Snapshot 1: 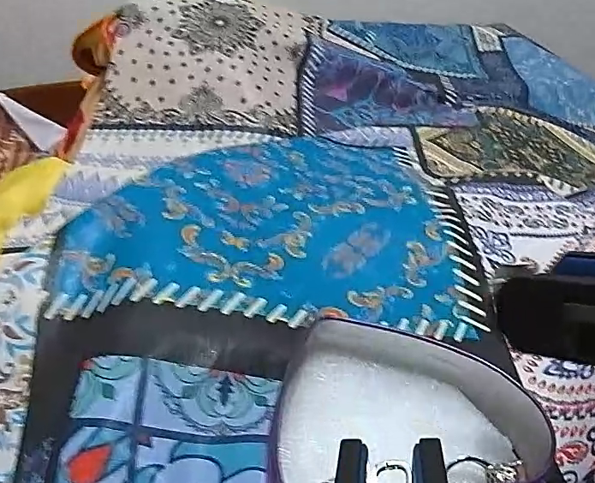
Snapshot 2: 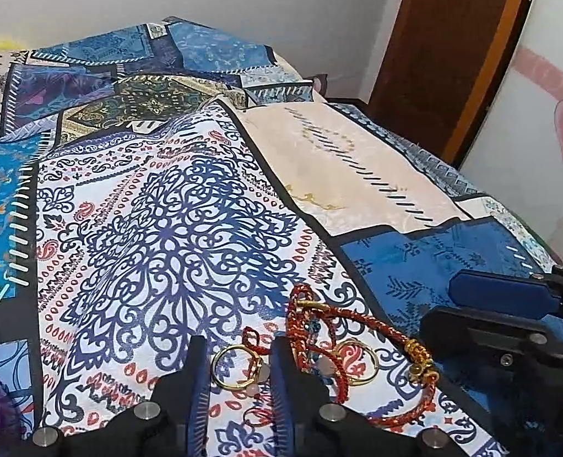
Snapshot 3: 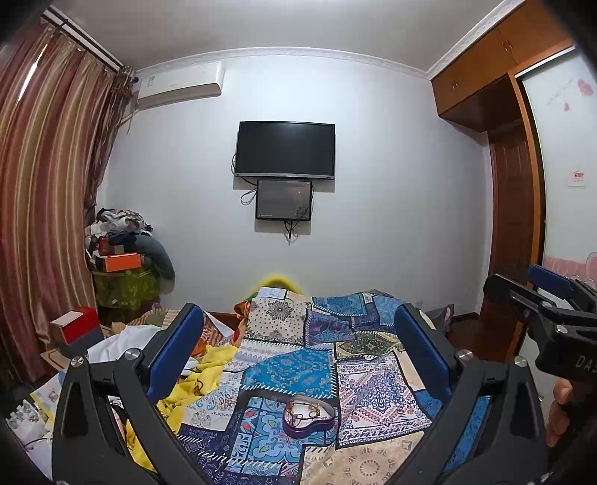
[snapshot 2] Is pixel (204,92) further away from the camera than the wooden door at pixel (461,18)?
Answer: Nope
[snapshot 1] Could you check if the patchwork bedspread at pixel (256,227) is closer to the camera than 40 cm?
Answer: Yep
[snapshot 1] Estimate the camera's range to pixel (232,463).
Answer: The estimated depth of pixel (232,463) from the camera is 18.0 cm.
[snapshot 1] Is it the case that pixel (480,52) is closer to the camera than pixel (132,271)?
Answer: Nope
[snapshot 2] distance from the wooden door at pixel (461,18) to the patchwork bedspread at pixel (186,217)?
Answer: The actual distance between the wooden door at pixel (461,18) and the patchwork bedspread at pixel (186,217) is close to 193.5 cm.
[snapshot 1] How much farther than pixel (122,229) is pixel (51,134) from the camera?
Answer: The depth of pixel (51,134) minus the depth of pixel (122,229) comes out to 58.2 cm.
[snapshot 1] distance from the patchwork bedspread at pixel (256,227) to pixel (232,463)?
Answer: The patchwork bedspread at pixel (256,227) and pixel (232,463) sit about 13.8 cm from each other.
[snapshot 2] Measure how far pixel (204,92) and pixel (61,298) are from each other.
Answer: The vector from pixel (204,92) to pixel (61,298) has a length of 36.1 cm.
